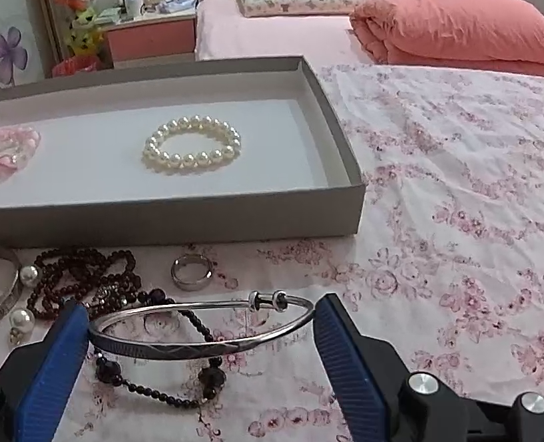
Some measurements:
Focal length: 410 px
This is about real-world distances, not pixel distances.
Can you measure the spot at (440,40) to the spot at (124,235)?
~112.5 cm
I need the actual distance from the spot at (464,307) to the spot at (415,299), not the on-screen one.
~2.7 cm
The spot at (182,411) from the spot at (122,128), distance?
~24.9 cm
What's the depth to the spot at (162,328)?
~18.4 cm
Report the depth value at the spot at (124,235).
~21.5 cm
